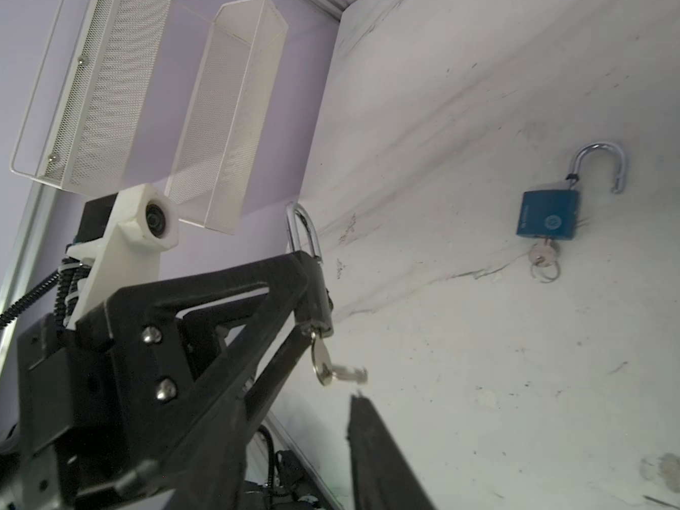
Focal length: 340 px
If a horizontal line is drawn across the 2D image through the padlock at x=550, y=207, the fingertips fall below it.
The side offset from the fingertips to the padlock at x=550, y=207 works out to 8 in right.
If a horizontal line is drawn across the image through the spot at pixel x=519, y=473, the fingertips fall above it.
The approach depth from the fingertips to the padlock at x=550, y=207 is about 7 in.
